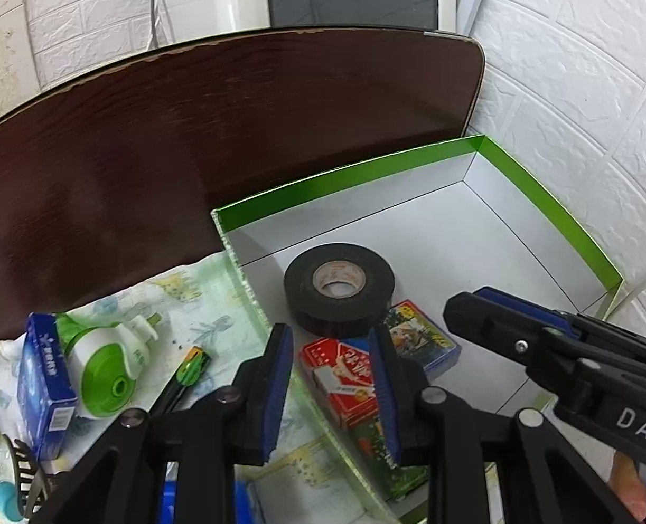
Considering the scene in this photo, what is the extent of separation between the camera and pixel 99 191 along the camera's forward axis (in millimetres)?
143

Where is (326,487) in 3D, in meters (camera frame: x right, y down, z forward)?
(0.001, 0.137, 0.162)

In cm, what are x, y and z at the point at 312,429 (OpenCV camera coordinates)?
(-0.7, 10.4, 18.3)

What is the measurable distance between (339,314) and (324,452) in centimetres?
8.8

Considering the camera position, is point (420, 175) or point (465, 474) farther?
point (420, 175)

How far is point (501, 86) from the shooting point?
0.783 feet

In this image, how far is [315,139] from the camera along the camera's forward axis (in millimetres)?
200

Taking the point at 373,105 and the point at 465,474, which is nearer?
the point at 465,474

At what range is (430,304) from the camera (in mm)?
241

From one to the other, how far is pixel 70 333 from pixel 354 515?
20.7cm

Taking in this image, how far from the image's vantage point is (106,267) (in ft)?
0.589

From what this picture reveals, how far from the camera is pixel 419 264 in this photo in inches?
10.31

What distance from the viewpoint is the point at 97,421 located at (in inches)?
6.31

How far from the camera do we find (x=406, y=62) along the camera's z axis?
0.183 meters

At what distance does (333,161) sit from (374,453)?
0.636ft

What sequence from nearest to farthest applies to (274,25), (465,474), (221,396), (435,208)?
(465,474) < (221,396) < (274,25) < (435,208)

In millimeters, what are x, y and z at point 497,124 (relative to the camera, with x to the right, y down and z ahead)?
(170, -134, 263)

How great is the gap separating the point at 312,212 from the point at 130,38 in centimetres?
55.7

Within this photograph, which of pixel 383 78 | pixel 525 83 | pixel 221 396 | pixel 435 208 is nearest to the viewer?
pixel 221 396

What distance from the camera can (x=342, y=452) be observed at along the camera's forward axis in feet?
0.392

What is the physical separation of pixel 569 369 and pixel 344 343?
0.141 meters

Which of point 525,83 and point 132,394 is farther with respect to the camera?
point 525,83

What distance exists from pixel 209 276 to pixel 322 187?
0.105m
